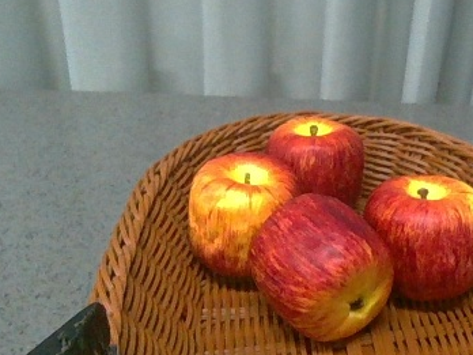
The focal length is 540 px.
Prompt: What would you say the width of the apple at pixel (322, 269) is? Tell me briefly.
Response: I'd say 74 millimeters.

